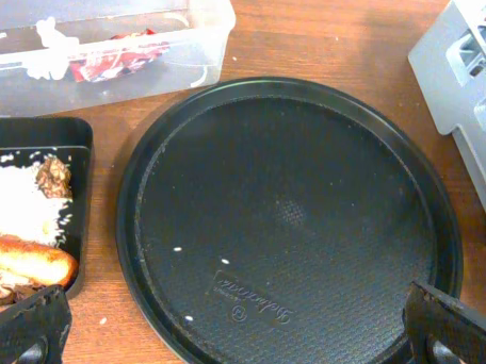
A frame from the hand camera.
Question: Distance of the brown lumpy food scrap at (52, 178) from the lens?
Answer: 357mm

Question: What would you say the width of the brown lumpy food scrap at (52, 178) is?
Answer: 33mm

